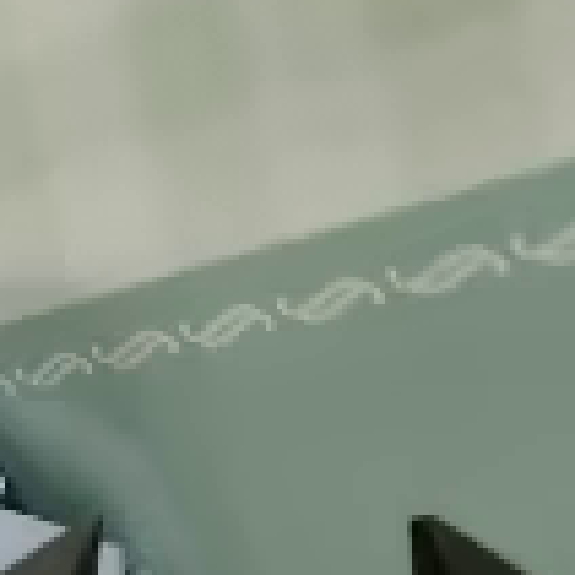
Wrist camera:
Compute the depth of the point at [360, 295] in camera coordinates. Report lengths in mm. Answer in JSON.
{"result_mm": 328}

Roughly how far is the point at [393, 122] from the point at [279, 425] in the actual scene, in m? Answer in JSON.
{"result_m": 0.090}

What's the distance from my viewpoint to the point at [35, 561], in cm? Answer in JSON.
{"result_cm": 17.0}

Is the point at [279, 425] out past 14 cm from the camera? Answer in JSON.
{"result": true}

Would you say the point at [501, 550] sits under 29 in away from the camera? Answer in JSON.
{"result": true}

